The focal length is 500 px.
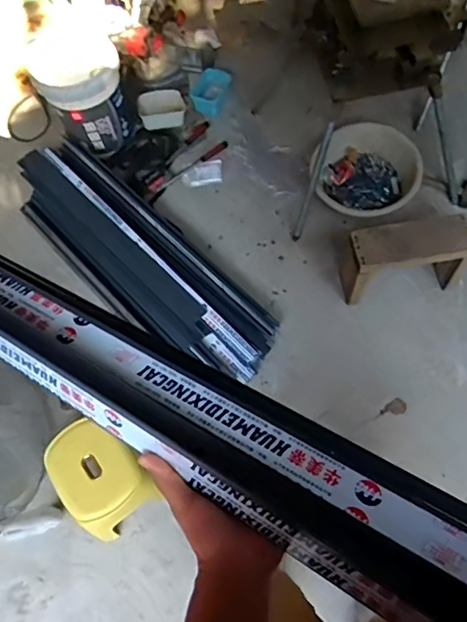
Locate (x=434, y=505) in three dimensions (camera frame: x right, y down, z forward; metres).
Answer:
(0.189, 0.184, 0.456)

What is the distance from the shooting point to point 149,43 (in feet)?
6.456

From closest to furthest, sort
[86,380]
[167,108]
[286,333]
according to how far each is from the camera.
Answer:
[86,380] → [286,333] → [167,108]

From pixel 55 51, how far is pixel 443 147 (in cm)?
160.1

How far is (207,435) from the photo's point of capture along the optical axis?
19.06 inches

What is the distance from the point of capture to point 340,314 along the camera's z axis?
5.508 feet

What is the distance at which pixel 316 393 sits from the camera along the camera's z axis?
1573 mm

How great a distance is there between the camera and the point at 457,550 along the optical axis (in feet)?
1.373

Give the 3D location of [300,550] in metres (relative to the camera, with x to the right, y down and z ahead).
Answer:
(0.061, 0.221, 0.445)

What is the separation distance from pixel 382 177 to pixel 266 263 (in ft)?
1.861

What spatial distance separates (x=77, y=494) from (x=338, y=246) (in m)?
1.213

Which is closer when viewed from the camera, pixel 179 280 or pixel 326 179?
pixel 179 280

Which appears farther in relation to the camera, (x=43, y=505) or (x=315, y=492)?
(x=43, y=505)

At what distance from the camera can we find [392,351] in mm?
1646

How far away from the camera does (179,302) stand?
5.404ft

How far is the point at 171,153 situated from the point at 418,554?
1.896m

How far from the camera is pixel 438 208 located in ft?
6.341

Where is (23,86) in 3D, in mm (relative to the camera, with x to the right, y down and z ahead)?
(-917, -982, 2231)

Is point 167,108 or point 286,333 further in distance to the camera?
point 167,108

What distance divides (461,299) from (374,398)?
0.444 m

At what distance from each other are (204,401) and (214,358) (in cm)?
108.8

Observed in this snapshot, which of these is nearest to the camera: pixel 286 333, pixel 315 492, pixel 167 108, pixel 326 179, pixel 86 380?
pixel 315 492

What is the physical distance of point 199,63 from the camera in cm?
219.0
